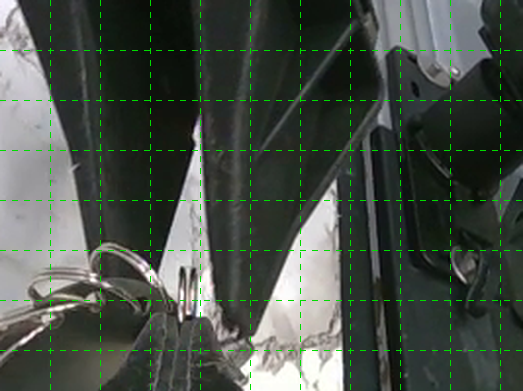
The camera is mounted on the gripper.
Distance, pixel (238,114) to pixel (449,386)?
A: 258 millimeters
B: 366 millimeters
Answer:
A: 258 millimeters
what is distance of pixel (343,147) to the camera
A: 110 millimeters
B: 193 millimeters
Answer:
B: 193 millimeters
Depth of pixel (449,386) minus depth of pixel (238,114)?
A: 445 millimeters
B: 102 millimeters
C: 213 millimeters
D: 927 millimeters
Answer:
C: 213 millimeters
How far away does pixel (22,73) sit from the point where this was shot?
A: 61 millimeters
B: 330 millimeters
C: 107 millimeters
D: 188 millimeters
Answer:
B: 330 millimeters
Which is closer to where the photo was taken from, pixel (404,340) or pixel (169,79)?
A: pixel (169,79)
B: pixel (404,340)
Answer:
A: pixel (169,79)
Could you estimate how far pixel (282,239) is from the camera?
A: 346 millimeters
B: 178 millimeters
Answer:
B: 178 millimeters
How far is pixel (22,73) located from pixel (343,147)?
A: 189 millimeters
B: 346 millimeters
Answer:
A: 189 millimeters
